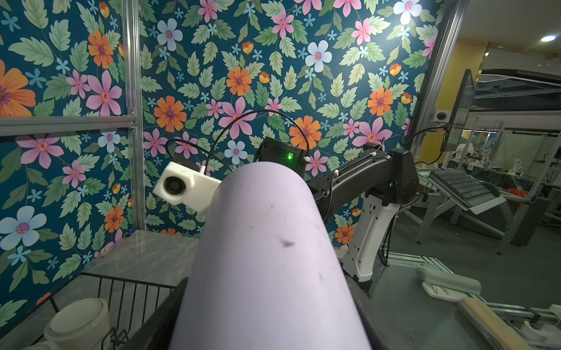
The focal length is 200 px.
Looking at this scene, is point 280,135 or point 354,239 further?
point 280,135

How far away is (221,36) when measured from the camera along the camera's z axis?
659 millimetres

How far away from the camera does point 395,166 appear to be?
1.277 ft

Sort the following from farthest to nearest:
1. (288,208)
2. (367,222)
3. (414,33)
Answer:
(414,33) → (367,222) → (288,208)

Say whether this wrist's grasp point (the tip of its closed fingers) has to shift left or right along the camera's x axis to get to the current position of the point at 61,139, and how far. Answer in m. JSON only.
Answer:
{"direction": "left", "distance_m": 0.531}

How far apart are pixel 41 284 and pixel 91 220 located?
175mm

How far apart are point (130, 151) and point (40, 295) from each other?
17.42 inches

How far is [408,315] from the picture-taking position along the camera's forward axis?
23.40 inches

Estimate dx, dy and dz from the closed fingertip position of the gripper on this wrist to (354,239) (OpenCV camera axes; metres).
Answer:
(0.203, 0.094, 0.380)

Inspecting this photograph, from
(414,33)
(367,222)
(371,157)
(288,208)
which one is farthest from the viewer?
(414,33)

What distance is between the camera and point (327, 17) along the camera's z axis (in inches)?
25.13

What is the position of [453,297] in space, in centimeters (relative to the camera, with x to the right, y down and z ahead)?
(61.8, 38.4, 66.3)

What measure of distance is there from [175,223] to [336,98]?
79.1 cm

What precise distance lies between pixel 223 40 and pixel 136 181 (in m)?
0.580

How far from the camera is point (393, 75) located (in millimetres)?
683

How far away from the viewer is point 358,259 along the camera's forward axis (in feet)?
1.510

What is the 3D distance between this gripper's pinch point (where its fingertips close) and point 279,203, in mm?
39

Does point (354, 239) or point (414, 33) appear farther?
point (414, 33)

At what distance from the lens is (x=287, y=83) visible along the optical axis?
2.281 ft

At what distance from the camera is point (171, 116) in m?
0.729

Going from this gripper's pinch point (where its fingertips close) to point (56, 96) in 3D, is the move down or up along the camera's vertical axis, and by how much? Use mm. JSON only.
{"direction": "up", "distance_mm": 228}

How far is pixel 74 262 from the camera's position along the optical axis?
1.858ft

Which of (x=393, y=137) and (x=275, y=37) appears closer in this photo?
(x=275, y=37)

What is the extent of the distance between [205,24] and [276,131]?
402 mm

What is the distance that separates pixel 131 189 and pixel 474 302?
1.222m

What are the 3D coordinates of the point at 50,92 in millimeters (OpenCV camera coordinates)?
(-507, -183, 449)

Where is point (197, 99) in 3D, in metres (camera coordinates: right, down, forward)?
(-0.267, -0.262, 0.712)
